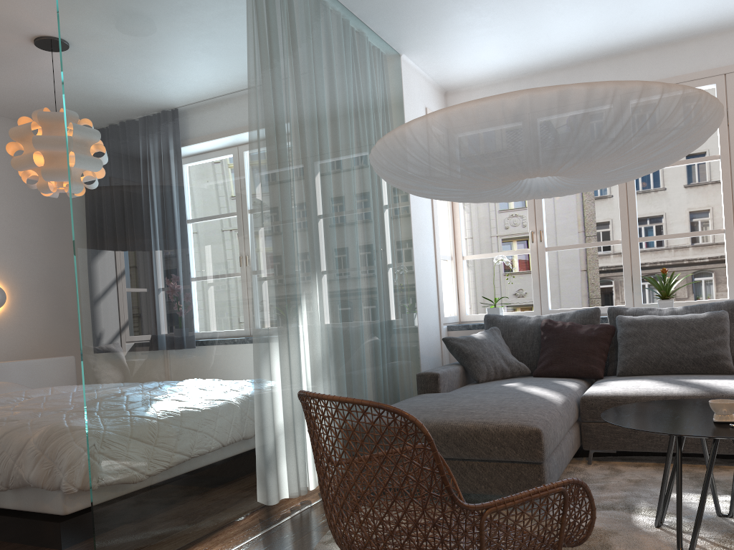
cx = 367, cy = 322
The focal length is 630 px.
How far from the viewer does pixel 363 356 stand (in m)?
3.77

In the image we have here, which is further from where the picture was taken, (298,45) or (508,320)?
(508,320)

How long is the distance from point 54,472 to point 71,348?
3417 millimetres

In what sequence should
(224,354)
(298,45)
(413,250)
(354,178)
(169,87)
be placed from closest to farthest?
(169,87) < (224,354) < (298,45) < (354,178) < (413,250)

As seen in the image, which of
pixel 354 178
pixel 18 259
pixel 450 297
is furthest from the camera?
pixel 450 297

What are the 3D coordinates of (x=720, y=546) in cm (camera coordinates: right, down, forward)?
(127, 81, 228)

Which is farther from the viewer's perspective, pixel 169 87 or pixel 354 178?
pixel 354 178

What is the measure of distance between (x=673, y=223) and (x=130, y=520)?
59464 mm

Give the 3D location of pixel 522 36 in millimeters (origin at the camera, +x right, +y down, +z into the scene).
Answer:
(1075, -1981, 4389)

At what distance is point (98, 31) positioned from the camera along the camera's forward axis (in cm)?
213

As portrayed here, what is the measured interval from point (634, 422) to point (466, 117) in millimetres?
1253

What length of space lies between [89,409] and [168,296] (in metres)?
0.53

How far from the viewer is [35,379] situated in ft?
16.4

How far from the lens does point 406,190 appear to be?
3.01 m

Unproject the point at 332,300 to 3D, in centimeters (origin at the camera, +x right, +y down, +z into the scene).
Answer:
(-19, -12, 346)

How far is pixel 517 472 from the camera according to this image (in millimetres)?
2732

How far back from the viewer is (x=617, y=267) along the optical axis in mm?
57356

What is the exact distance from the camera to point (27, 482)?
2.70 meters

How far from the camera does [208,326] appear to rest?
2542 millimetres

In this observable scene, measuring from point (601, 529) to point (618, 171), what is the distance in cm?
145

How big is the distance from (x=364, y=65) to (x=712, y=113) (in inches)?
89.5

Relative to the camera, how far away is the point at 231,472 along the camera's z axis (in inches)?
103

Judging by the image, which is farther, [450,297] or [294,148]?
[450,297]
